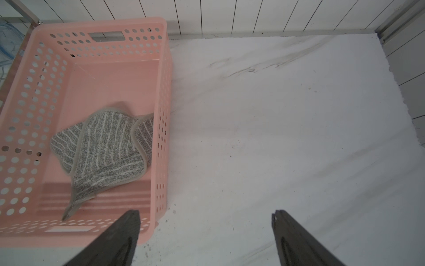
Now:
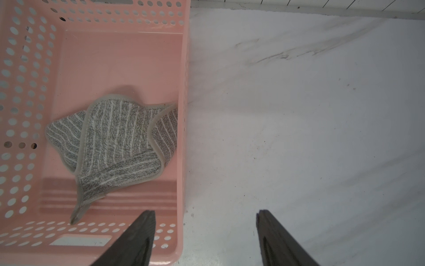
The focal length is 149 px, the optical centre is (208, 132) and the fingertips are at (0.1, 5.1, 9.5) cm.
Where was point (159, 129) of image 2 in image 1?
[142, 131]
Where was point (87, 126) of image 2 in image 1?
[83, 134]
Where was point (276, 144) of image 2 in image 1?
[249, 142]
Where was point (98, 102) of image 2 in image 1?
[94, 114]
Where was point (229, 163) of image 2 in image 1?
[207, 162]
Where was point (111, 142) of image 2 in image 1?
[103, 146]
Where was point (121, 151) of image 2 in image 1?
[111, 153]
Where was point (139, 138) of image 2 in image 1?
[127, 142]
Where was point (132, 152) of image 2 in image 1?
[120, 155]
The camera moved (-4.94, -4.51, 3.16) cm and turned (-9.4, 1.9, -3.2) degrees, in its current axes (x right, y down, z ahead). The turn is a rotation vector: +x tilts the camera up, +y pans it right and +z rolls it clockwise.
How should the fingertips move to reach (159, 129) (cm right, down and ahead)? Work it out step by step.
Match in image 1: (142, 131)
Lens distortion: small
Corrected for the turn = (142, 131) rotated by (9.4, -1.9, 3.2) degrees = (136, 102)
Shift in y = 102 - 129 = -27 px
Pixels from centre = 102 - 132 = -30 px
Depth = (focal length * move down - pixels from centre * move ahead) / shift = (149 * (-4.51) - (-30) * 3.16) / (-27) = (-671.99 - (-94.8)) / (-27) = -577.19 / (-27) = 21.4 cm
Right of the camera = (x - centre x) * depth / focal length = (159 - 208) * 21.4 / 149 = -7.0 cm
Down from the camera = (y - centre y) * depth / focal length = (129 - 132) * 21.4 / 149 = -0.4 cm
Offset = (right, down, depth) - fingertips = (-7.0, -0.4, 21.4) - (0.1, 5.1, 9.5) = (-7.1, -5.5, 11.9) cm
Between the fingers? no
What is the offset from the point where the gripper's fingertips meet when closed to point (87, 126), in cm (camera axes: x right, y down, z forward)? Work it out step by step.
Match in image 1: (83, 134)
Lens distortion: small
Corrected for the turn = (83, 134) rotated by (9.4, -1.9, 3.2) degrees = (73, 102)
Shift in y = 102 - 126 = -24 px
Pixels from centre = 102 - 132 = -30 px
Depth = (focal length * move down - pixels from centre * move ahead) / shift = (149 * (-4.51) - (-30) * 3.16) / (-24) = (-671.99 - (-94.8)) / (-24) = -577.19 / (-24) = 24.0 cm
Right of the camera = (x - centre x) * depth / focal length = (87 - 208) * 24.0 / 149 = -19.5 cm
Down from the camera = (y - centre y) * depth / focal length = (126 - 132) * 24.0 / 149 = -1.0 cm
Offset = (right, down, depth) - fingertips = (-19.5, -1.0, 24.0) - (0.1, 5.1, 9.5) = (-19.6, -6.1, 14.5) cm
Between the fingers? no
